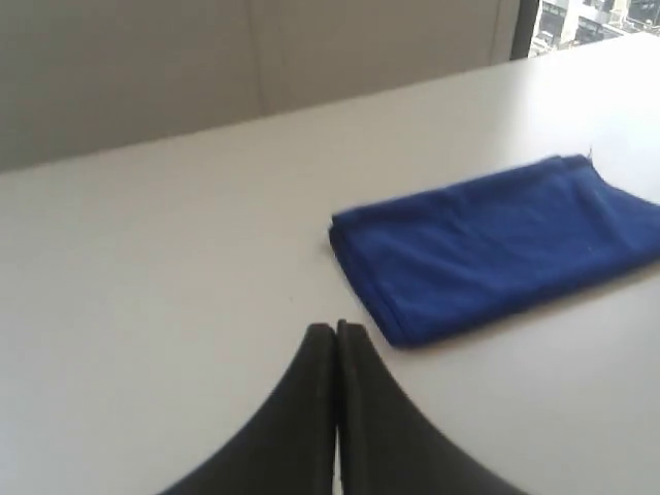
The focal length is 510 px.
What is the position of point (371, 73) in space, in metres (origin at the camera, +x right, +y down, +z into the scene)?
(0.075, -0.261, 0.879)

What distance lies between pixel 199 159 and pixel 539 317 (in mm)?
421

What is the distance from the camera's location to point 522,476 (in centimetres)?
30.8

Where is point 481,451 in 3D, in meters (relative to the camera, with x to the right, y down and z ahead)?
(0.096, 0.142, 0.322)

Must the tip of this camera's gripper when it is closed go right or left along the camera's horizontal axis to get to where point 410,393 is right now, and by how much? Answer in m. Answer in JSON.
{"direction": "right", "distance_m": 0.056}

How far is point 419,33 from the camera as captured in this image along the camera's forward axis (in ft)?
2.86

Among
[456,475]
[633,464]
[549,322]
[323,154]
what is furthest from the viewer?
[323,154]

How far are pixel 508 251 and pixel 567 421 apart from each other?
0.514 feet

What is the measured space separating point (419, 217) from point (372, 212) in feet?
0.15

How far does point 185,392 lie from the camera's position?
1.180 ft

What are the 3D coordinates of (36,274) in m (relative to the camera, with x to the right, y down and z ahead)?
(-0.264, 0.045, 0.464)

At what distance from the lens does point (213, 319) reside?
0.41m

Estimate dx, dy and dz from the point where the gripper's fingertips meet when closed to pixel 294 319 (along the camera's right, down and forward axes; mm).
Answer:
(-29, 45, 294)

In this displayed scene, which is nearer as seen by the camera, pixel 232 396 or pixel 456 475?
pixel 456 475

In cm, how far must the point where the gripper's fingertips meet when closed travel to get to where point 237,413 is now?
25.4

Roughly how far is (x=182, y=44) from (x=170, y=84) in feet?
0.20

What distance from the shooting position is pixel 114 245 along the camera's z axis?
494mm

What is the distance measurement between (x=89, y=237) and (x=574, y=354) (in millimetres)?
447

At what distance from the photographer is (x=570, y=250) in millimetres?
451

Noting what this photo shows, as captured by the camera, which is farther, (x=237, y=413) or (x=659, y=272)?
(x=659, y=272)

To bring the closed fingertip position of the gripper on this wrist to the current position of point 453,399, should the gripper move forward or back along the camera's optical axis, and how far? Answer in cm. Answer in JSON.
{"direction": "forward", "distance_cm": 23.2}

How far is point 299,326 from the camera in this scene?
0.41 metres

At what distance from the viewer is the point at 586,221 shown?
1.583ft

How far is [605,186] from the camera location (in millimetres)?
521

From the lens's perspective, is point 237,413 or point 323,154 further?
point 323,154

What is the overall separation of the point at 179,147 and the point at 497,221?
0.40m

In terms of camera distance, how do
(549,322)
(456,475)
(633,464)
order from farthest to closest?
(549,322) → (633,464) → (456,475)
